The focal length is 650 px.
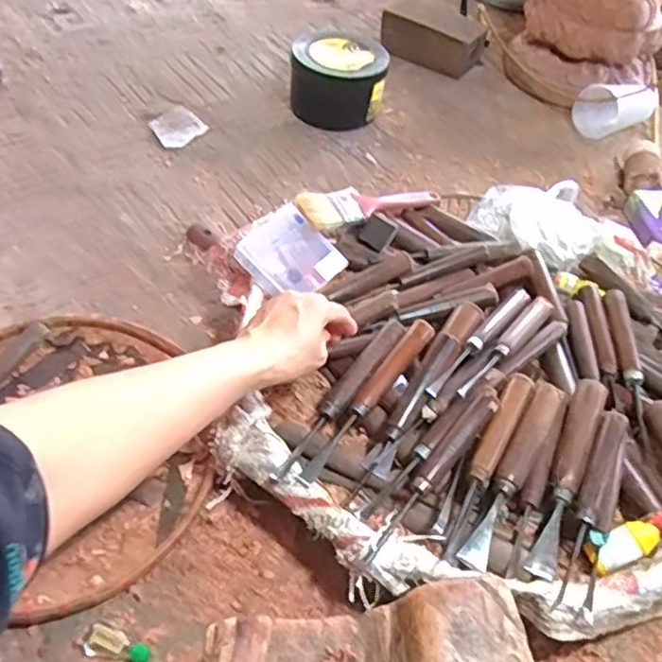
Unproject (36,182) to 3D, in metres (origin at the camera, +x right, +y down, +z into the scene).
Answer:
(-0.385, -0.194, 0.849)

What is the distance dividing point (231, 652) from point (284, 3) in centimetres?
118.8

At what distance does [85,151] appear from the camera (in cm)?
90.7

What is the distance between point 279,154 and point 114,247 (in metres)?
0.280

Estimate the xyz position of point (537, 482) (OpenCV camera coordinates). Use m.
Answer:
(0.161, 0.118, 0.506)

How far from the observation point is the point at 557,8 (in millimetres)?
1049

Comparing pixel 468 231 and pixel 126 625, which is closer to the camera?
pixel 126 625

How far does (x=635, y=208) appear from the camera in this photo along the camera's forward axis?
85.1 cm

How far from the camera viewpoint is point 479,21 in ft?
3.731

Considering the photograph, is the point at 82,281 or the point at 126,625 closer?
the point at 126,625

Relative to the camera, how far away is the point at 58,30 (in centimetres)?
113.1

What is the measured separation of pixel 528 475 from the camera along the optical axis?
1.670 feet

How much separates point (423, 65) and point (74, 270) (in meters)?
0.679

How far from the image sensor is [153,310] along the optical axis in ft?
2.355

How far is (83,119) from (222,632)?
812 mm

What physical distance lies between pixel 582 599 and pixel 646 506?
4.06 inches

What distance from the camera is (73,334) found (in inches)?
26.76

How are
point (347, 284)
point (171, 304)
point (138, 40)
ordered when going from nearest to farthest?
point (347, 284) < point (171, 304) < point (138, 40)

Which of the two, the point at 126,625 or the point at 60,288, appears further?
the point at 60,288

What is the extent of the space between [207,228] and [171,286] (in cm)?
9.3

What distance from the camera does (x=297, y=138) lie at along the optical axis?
3.144ft

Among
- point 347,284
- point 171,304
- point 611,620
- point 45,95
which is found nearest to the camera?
point 611,620

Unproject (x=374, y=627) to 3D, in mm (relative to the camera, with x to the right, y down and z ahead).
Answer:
(30, 200, 437)
